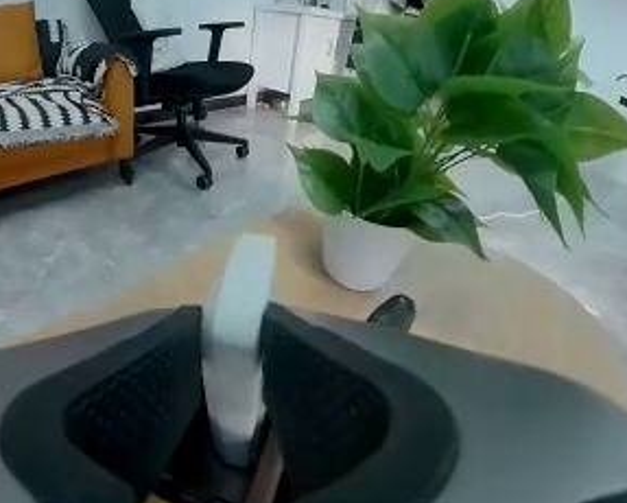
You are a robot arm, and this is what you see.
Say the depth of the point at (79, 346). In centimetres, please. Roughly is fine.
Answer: ~7cm
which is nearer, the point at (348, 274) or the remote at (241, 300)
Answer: The remote at (241, 300)
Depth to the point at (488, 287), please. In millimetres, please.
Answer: ~421mm
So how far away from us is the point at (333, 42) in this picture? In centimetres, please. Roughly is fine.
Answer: ~211cm
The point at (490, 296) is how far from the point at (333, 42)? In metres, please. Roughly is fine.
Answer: ~2.31m
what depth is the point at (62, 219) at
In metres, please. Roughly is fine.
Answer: ~0.94m
